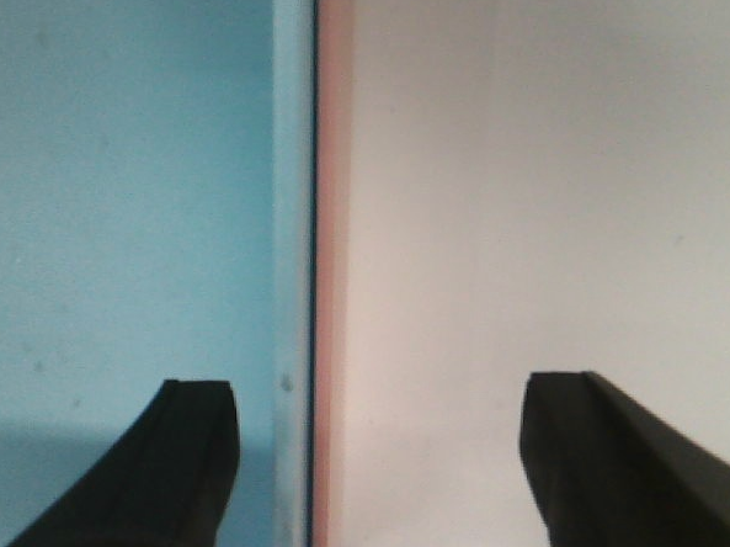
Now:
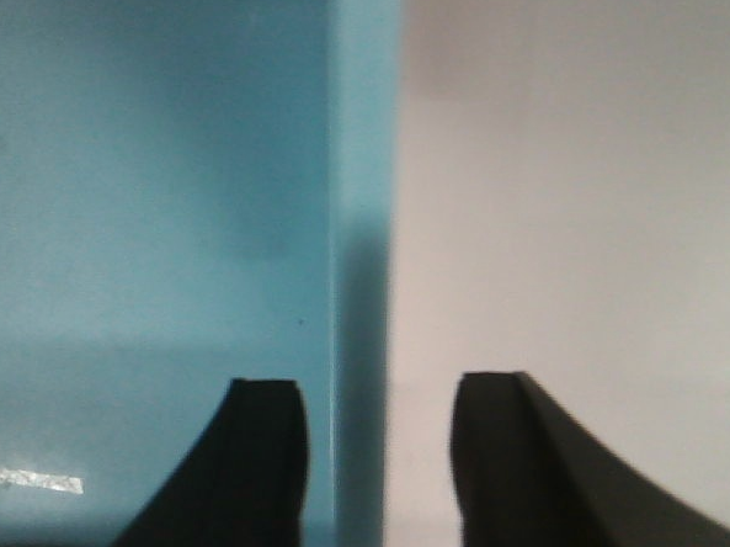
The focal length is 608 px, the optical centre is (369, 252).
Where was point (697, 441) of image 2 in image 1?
hidden
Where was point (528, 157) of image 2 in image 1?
[481, 184]
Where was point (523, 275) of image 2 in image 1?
[480, 275]
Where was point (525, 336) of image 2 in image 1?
[483, 326]
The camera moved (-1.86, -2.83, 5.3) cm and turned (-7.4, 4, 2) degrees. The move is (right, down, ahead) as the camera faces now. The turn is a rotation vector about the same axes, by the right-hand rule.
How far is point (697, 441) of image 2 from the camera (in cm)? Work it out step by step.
Same point in image 1: hidden, so can't triangulate
Depth by eye ≈ 18.5 cm
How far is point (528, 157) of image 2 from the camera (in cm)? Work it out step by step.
Same point in image 1: (481, 184)
Lens distortion: small
With the camera's turn undone = (481, 184) rotated by (7.4, -4, -2) degrees = (436, 101)
Parallax in x = 436 − 528 = -92 px
Pixels from centre = 436 − 369 = 67 px
Depth = (focal length × move right − pixels from centre × move ahead) / parallax = (608 × (-1.86) − 67 × 5.3) / (-92) = (-1130.88 − 355.1) / (-92) = -1485.98 / (-92) = 16.2 cm
